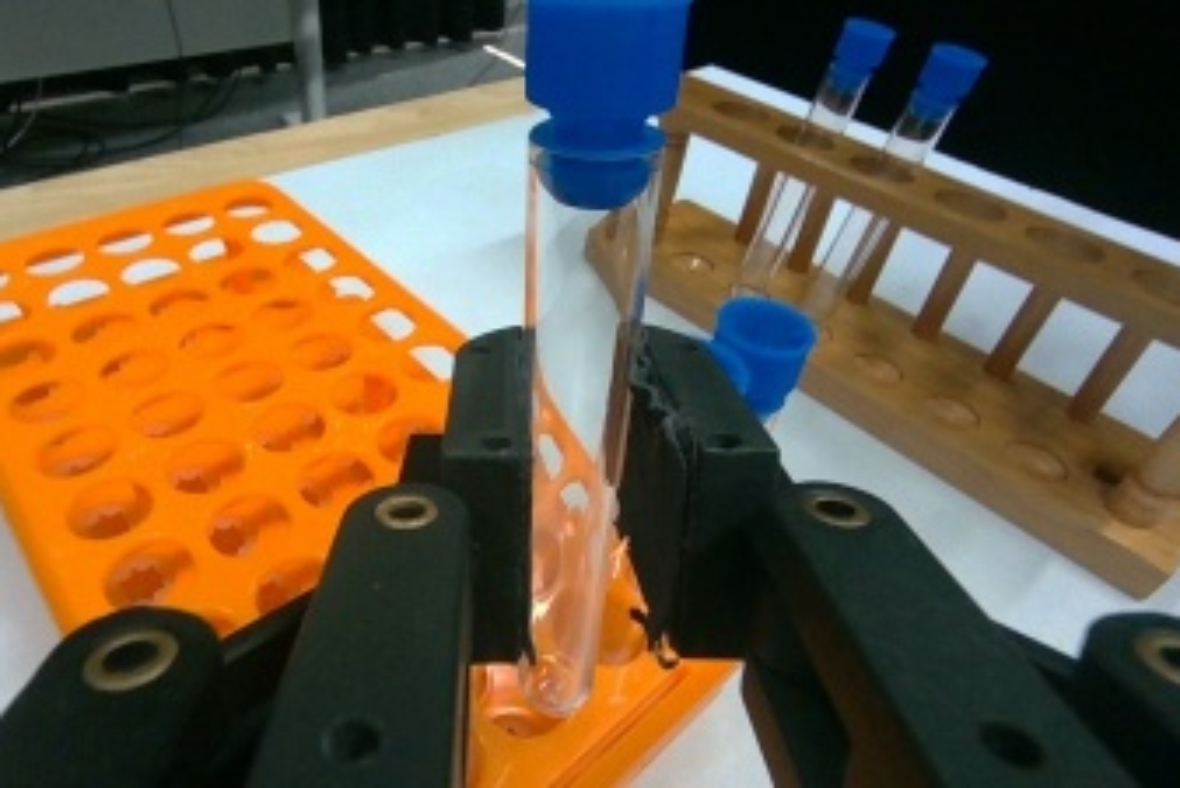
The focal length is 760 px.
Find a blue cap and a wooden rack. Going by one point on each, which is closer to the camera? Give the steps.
Blue cap: at (765, 330), depth: about 12.7 cm
Wooden rack: at (1104, 488), depth: about 25.0 cm
Compare the depths: 12.7 < 25.0
Closer to the camera: blue cap
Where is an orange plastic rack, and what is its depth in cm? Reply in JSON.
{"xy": [197, 369], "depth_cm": 21.0}
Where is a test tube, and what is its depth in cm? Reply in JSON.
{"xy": [866, 36], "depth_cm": 25.0}
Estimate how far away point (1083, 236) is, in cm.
23.6
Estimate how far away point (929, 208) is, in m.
0.240
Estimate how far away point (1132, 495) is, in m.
0.236
